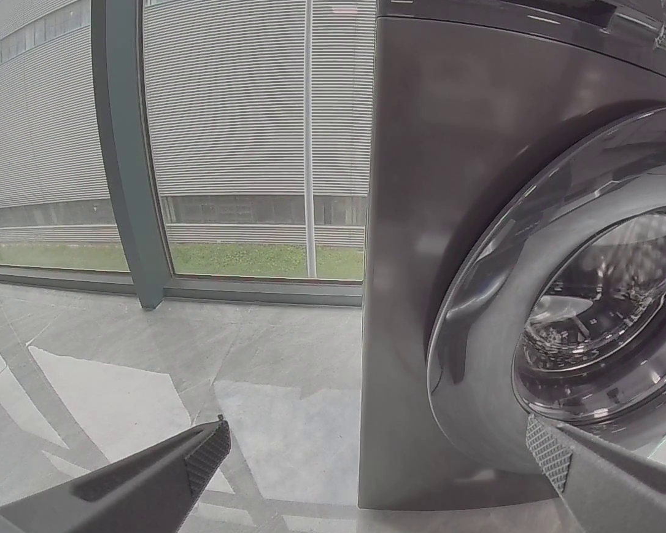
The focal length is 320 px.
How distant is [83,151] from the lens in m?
0.995

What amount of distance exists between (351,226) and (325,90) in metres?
0.434

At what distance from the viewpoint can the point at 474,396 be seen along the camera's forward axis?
0.284 m

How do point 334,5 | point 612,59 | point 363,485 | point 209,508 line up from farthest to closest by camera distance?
point 334,5 → point 209,508 → point 363,485 → point 612,59

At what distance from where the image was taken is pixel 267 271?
1.173 m

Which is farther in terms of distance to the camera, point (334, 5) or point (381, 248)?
point (334, 5)

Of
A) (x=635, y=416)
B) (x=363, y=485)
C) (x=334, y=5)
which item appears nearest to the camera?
(x=635, y=416)

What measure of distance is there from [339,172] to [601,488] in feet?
3.235

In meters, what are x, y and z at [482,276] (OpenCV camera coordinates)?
(0.110, 0.008, 0.219)

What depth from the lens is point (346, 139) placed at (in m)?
0.921

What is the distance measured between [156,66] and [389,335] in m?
1.102

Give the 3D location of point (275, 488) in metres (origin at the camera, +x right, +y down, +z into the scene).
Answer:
(-0.123, 0.442, 0.563)

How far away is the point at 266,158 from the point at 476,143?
868 mm

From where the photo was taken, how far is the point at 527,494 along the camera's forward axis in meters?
0.451

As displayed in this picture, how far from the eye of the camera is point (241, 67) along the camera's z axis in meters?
0.849

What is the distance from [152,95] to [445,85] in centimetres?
108.0

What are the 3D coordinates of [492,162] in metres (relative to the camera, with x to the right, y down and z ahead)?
(0.116, -0.077, 0.211)

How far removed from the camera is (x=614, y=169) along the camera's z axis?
0.556 ft

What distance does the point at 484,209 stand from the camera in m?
0.229

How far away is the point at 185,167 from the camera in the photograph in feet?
3.343

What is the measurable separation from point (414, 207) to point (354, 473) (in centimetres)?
58.8

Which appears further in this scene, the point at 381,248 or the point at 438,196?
the point at 381,248

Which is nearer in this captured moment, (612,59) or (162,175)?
(612,59)
